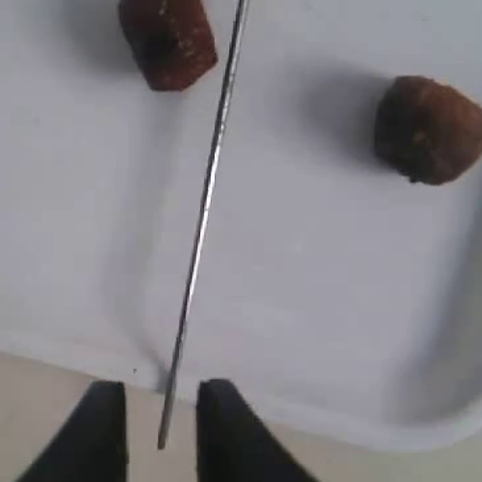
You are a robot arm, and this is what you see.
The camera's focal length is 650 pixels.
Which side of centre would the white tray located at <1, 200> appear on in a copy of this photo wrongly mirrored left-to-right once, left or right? Right
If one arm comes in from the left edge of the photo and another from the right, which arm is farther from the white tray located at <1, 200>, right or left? Right
